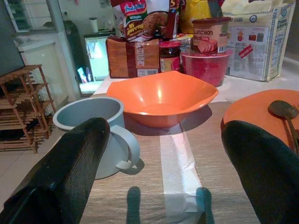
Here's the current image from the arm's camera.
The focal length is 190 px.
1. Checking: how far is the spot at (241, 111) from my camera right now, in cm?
34.3 centimetres
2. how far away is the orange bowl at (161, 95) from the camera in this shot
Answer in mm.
405 millimetres
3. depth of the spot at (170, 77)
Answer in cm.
42.1 centimetres
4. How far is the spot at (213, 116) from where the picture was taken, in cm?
35.4 centimetres
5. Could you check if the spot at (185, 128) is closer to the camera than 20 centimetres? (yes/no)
No
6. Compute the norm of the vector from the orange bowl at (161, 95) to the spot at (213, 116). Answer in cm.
11.6 centimetres
